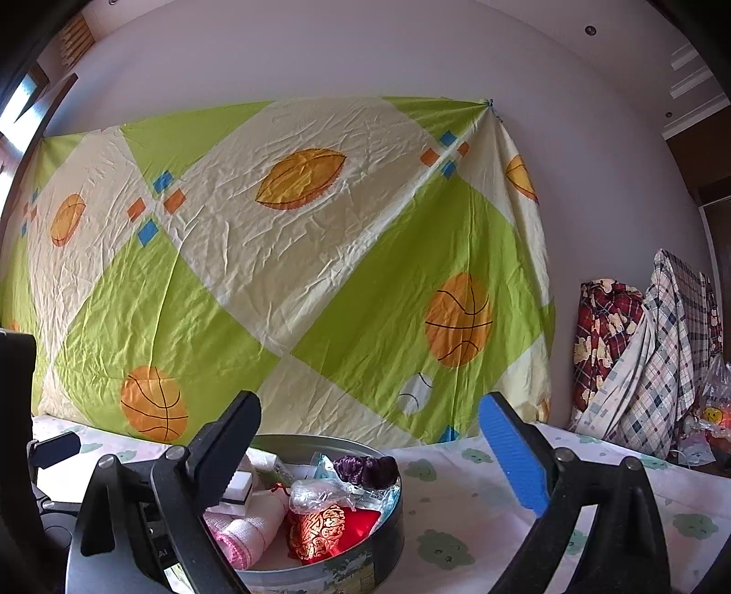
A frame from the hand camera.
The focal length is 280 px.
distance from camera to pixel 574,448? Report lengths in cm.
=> Estimated at 32.3 cm.
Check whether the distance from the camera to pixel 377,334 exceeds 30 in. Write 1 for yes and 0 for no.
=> 0
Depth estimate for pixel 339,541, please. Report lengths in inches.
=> That's 6.5 in.
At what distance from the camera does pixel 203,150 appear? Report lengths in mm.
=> The depth is 387 mm.
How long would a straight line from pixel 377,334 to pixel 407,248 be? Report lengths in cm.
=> About 15.4 cm apart.
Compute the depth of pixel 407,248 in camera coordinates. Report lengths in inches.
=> 18.2 in from the camera.
